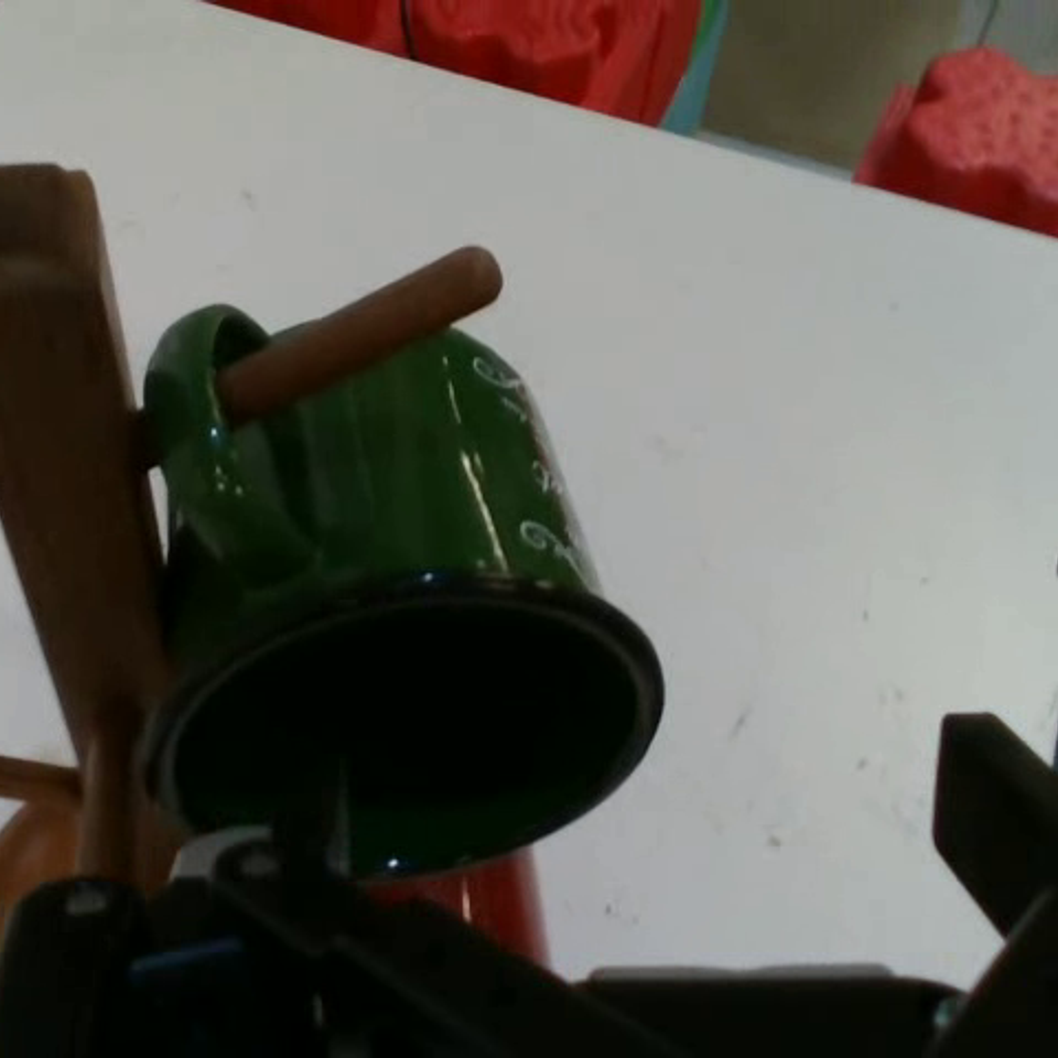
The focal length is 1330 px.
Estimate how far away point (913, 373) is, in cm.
59.7
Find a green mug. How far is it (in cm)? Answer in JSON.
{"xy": [375, 607], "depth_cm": 20.1}
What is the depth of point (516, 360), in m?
0.597
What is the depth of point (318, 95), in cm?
70.2
